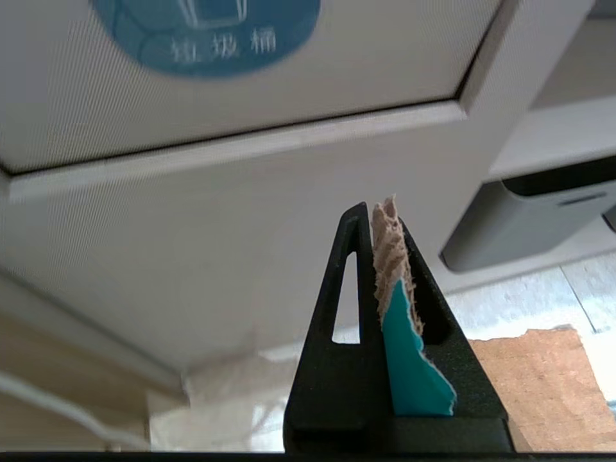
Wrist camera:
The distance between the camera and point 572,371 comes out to 0.108 meters.
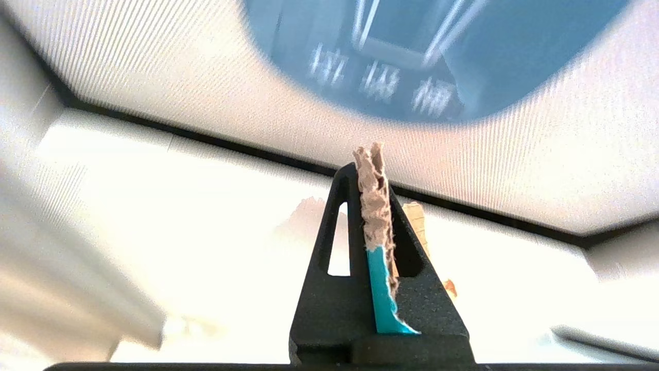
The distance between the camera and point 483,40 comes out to 0.091 meters.
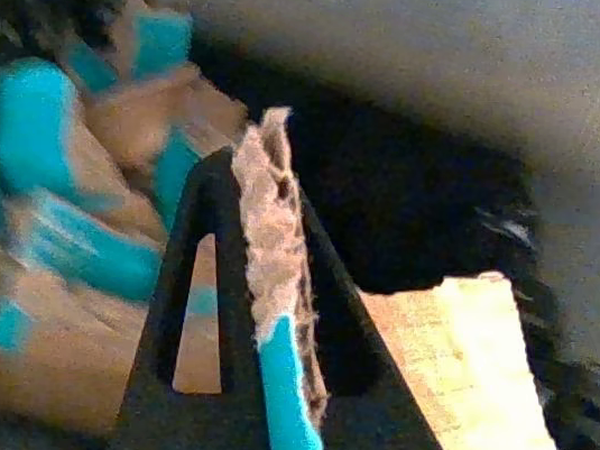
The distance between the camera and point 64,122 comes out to 0.406 meters.
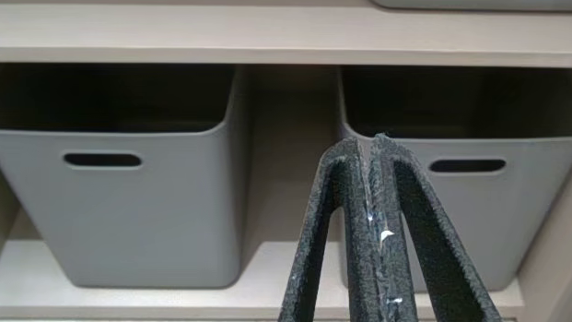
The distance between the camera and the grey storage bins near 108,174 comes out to 0.627 meters.
